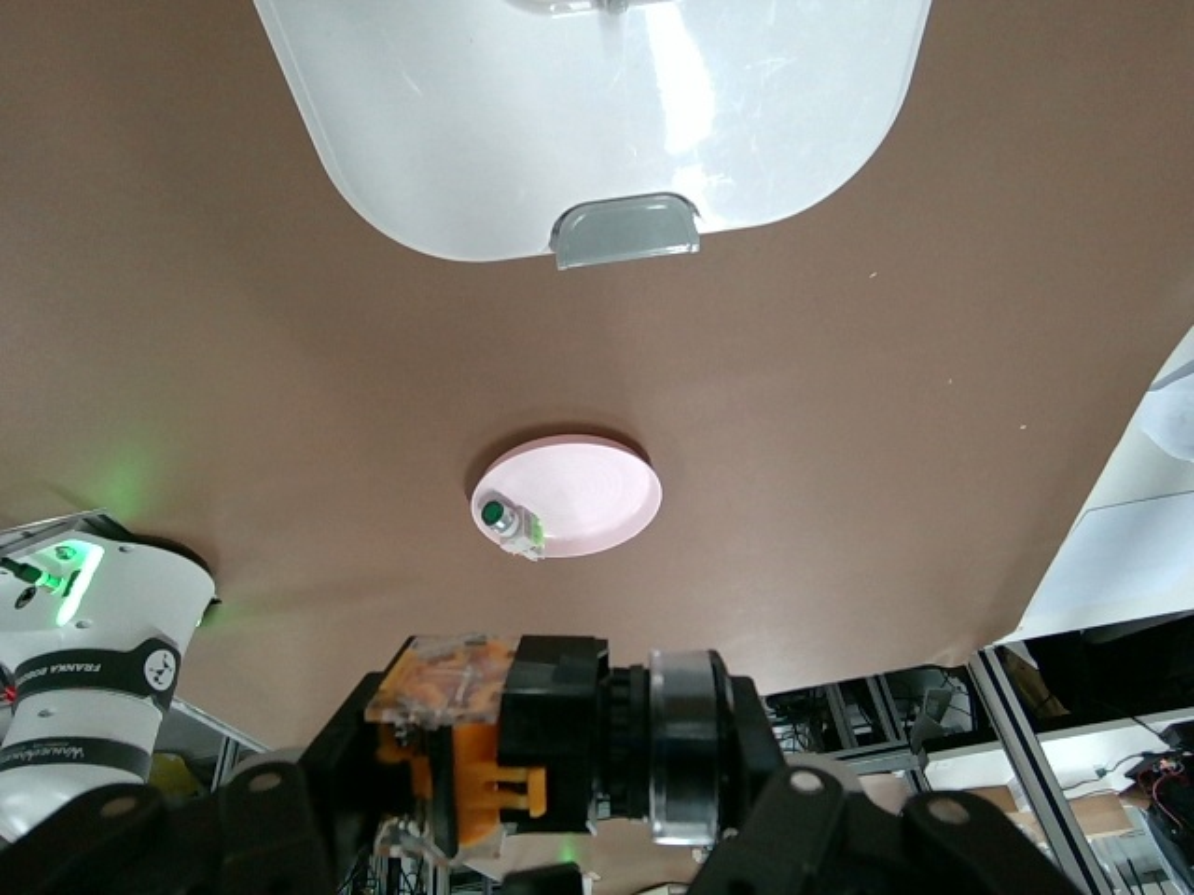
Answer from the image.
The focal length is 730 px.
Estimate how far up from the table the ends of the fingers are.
37.1cm

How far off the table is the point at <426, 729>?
38.1cm

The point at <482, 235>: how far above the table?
15.5cm

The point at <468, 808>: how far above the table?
39.3cm

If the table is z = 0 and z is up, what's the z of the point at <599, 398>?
0.0cm

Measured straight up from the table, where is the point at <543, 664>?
36.7cm

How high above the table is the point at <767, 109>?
15.6cm

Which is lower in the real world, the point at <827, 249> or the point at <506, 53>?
the point at <827, 249>

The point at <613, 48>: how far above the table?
15.6cm

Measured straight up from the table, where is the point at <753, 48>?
15.6cm

